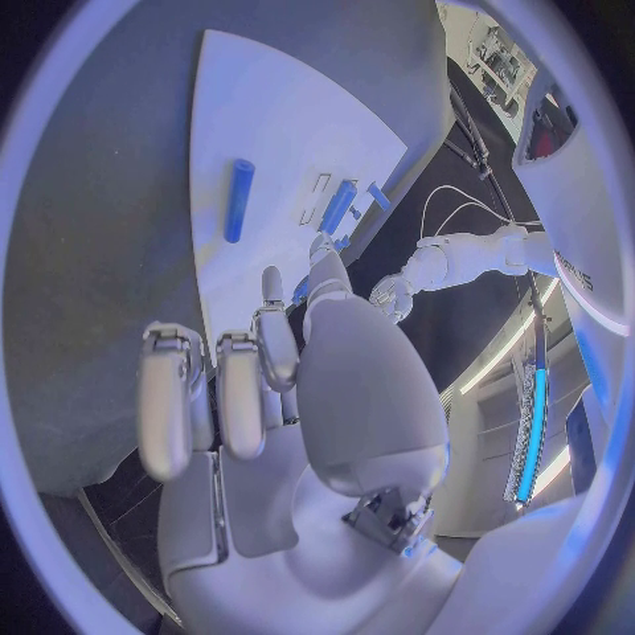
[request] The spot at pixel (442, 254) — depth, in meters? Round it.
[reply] 0.36 m.
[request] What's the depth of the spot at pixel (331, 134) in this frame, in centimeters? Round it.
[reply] 13 cm.
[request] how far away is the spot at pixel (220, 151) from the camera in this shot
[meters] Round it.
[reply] 0.08 m.
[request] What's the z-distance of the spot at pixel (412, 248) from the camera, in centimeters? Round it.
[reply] 72 cm.
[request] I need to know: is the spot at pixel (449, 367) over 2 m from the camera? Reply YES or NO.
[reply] NO.
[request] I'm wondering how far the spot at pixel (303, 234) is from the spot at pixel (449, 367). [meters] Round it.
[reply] 1.30 m.
